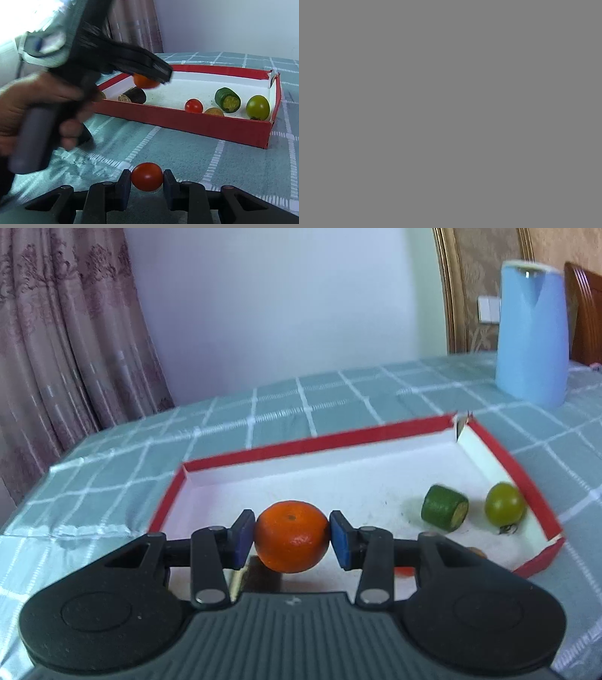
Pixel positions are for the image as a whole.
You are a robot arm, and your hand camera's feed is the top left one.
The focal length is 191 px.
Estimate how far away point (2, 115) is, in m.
0.133
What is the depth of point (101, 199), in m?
0.076
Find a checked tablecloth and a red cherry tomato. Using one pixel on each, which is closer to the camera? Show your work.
Checked tablecloth: at (276, 175), depth ≈ 15.1 cm
Red cherry tomato: at (147, 176), depth ≈ 11.9 cm
Compare the depths: 11.9 < 15.1
Closer to the camera: red cherry tomato
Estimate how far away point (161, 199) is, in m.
0.159
